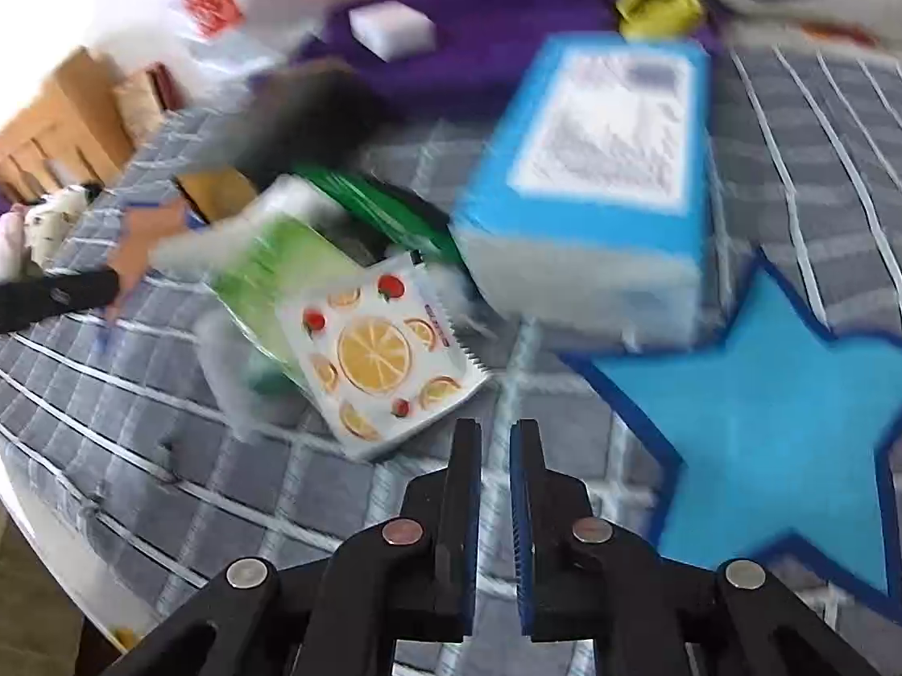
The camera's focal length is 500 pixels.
Hmm, which would you say is smaller in real life, the blue tissue pack or the fruit-print packet? Answer in JSON.
Answer:
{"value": "fruit-print packet"}
If the robot picked up the fruit-print packet, would it need to carry it left or right to reach the blue star? Answer in JSON.
Answer:
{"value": "right"}
To reach the blue tissue pack, which vertical direction in the picture must the blue star travel? Answer in JSON.
Answer:
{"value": "up"}
quick one: does the blue tissue pack move right or left to get to the fruit-print packet? Answer in JSON.
Answer:
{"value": "left"}
Picture-wise, does getting the fruit-print packet to the blue tissue pack require moving it down or up? Answer in JSON.
Answer:
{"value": "up"}
